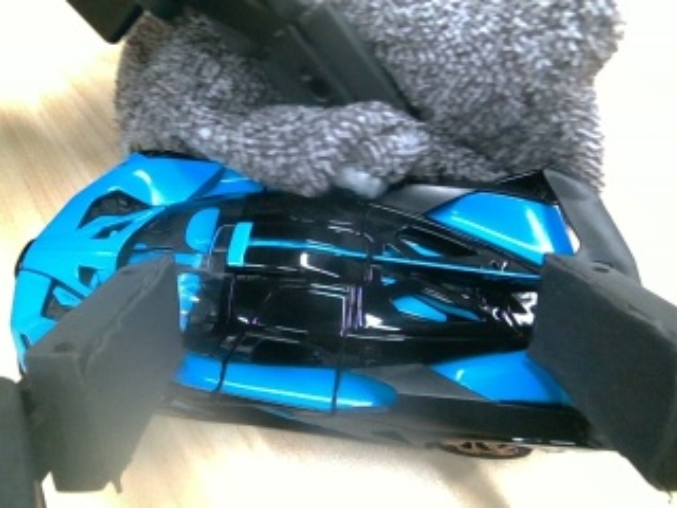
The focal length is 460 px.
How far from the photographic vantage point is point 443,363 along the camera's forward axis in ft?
0.312

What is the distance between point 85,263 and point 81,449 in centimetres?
5.4

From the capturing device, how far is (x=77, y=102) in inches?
6.78

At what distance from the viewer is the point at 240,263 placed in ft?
0.299

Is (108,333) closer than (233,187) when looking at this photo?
Yes

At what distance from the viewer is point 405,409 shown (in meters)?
0.094

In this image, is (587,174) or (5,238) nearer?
(587,174)

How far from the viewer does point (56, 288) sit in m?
0.099

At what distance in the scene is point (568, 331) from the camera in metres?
0.080

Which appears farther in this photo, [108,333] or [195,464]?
[195,464]

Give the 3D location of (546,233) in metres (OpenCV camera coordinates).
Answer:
(0.046, -0.004, 0.105)

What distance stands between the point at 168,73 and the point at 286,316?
0.242 ft

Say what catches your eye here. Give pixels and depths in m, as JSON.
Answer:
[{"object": "cloth", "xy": [460, 73], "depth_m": 0.109}]

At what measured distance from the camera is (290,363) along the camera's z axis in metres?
0.092

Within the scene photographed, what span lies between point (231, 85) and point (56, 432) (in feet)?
0.286

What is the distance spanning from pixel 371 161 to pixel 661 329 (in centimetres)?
6.8

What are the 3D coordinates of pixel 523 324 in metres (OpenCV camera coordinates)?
(0.036, 0.014, 0.092)

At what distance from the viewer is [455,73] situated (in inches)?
4.29
